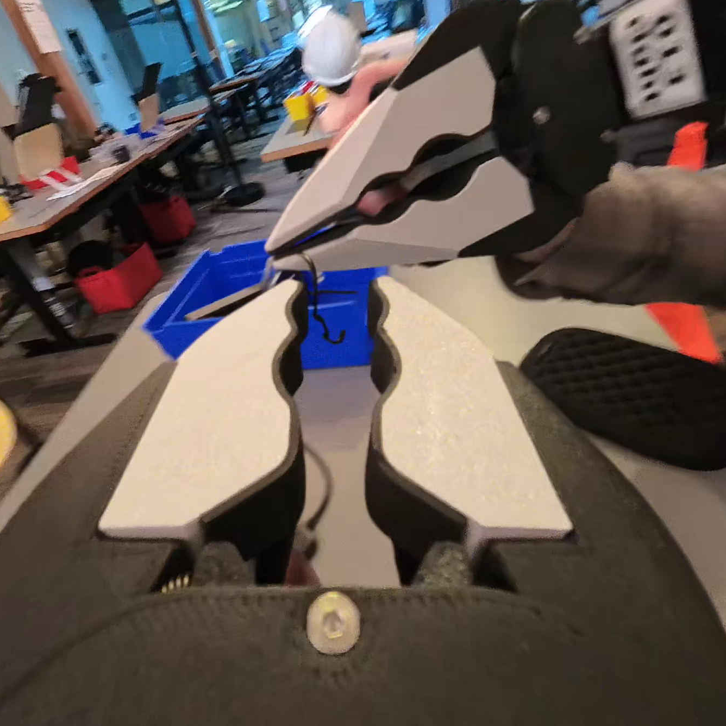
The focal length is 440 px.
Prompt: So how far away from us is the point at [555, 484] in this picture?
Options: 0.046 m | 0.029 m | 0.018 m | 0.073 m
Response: 0.073 m

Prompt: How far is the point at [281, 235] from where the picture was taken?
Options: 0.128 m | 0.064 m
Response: 0.128 m

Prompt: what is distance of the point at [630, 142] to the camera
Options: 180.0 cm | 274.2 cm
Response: 274.2 cm

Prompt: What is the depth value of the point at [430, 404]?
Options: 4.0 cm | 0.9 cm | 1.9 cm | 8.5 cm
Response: 8.5 cm

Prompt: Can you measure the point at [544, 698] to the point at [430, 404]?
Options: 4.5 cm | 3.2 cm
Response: 4.5 cm

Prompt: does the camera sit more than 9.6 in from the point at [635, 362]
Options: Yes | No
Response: Yes

